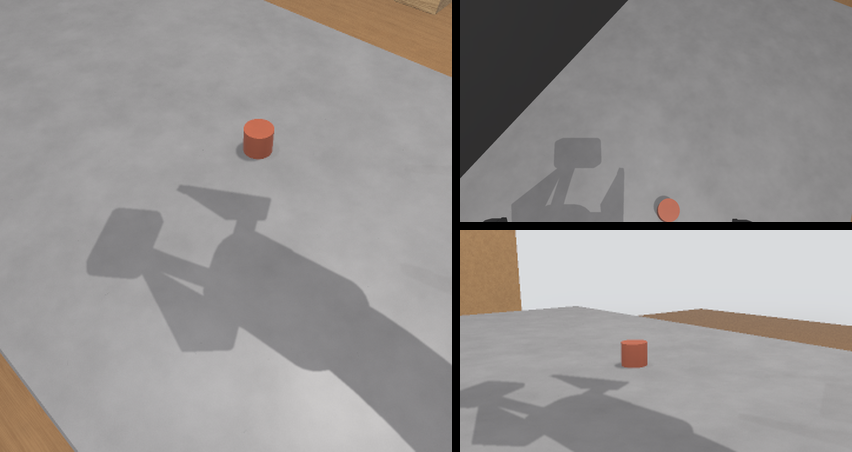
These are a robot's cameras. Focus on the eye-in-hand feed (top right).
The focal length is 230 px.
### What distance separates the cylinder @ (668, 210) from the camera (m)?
0.362 m

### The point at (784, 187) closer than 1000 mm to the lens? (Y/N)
Y

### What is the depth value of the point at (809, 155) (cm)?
45.1 cm

